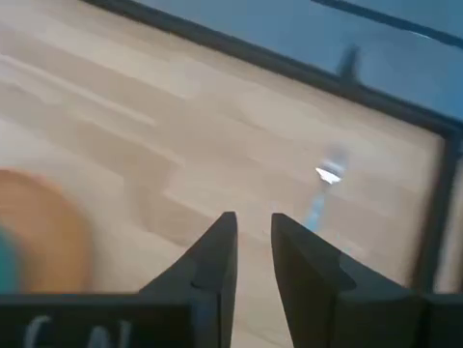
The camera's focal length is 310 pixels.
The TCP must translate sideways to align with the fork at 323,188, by 4 inches to the right.
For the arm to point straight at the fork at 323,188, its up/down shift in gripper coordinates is 4 inches down.
